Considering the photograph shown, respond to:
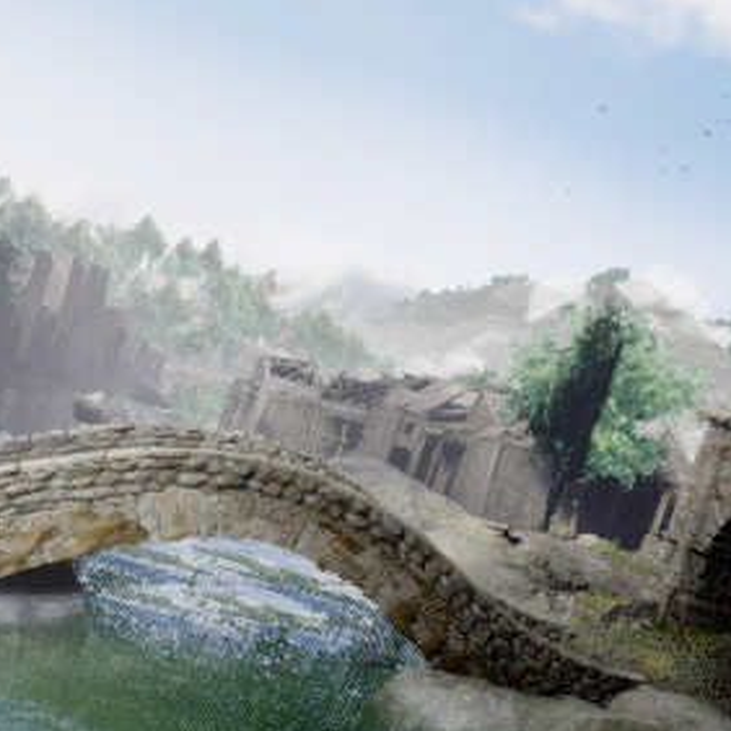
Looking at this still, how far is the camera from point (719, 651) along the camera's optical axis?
22.4 metres

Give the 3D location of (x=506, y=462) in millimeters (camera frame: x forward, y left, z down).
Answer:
(49959, -8833, 6200)

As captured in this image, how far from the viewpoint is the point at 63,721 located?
14266 millimetres

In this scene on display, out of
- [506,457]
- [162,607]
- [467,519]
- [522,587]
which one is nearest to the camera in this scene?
[162,607]

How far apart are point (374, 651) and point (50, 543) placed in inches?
334

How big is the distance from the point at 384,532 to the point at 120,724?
619 centimetres

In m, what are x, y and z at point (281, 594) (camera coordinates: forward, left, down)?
(26.10, 2.58, 7.42)

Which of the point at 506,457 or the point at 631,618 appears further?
the point at 506,457

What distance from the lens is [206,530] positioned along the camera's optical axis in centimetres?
1639

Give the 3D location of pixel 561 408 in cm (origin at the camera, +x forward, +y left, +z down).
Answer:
(4468, -1089, 255)

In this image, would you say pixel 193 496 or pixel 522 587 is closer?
pixel 193 496

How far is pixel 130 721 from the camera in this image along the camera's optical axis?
49.0ft

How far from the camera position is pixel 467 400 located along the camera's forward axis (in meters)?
64.3

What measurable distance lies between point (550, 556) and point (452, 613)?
60.6 feet

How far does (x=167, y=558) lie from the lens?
27457mm

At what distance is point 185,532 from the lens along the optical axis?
1632cm

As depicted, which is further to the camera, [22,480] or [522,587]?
[522,587]

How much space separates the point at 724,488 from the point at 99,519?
18.5m

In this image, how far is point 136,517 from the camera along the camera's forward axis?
16072 millimetres

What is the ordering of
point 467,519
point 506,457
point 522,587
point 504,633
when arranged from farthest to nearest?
point 506,457, point 467,519, point 522,587, point 504,633

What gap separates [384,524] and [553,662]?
5.55 m

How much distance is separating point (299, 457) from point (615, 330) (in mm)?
26997

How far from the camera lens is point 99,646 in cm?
1800
